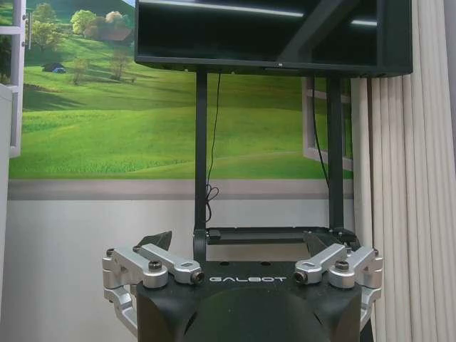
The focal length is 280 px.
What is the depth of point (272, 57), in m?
0.93
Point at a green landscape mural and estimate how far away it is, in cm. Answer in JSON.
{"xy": [107, 117], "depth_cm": 114.1}
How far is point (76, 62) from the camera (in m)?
1.15
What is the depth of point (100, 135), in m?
1.14
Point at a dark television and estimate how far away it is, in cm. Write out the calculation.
Pixel: (295, 37)
Edges: (137, 38), (411, 38)
Span in pixels = 411 - 137 = 274 px
Actual span ≈ 94.2 cm
Depth = focal length * actual span / span in pixels = 280 * 94.2 / 274 = 96.3 cm
